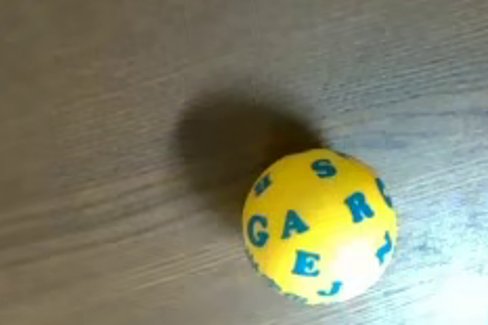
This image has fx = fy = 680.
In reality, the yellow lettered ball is 2.4 in wide.
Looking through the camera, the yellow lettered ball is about 10.5 in away.
